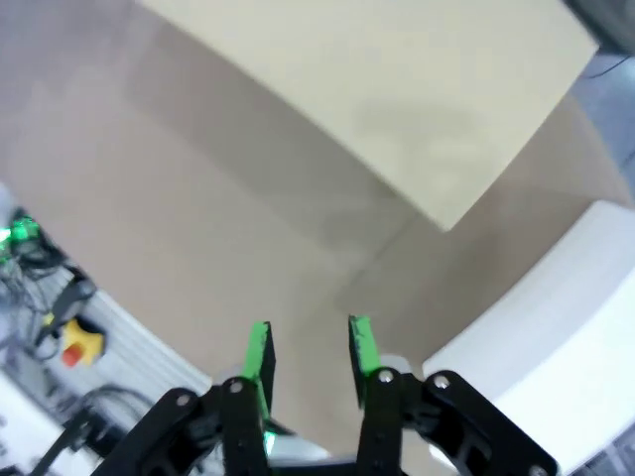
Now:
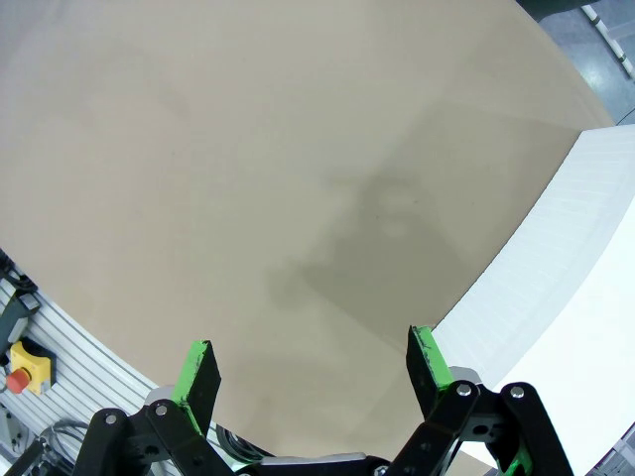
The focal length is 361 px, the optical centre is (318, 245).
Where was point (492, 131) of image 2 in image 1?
[511, 198]
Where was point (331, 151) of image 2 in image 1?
[367, 208]
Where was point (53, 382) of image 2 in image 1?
[102, 354]
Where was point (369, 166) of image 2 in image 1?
[398, 223]
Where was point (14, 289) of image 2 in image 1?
[72, 275]
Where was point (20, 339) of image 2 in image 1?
[75, 317]
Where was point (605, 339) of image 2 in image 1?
[565, 396]
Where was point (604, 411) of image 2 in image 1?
[563, 444]
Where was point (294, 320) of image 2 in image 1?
[324, 336]
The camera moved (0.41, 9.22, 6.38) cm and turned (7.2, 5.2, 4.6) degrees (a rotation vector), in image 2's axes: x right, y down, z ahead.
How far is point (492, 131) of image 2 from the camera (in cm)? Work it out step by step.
Same point in image 1: (511, 198)
Lens distortion: too large to triangulate
Depth ≈ 31.8 cm
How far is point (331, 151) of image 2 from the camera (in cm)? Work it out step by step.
Same point in image 1: (367, 208)
Lens distortion: small
Corrected for the turn = (367, 208) rotated by (-7.2, -5.2, -4.6) degrees = (333, 251)
Shift in y = 251 − 151 = 100 px
Pixels from centre = 251 − 245 = 6 px
Depth = (focal length × move down − pixels from centre × move ahead) / shift = (361 × 9.22 − 6 × 6.38) / 100 = (3328.42 − 38.28) / 100 = 3290.14 / 100 = 32.9 cm
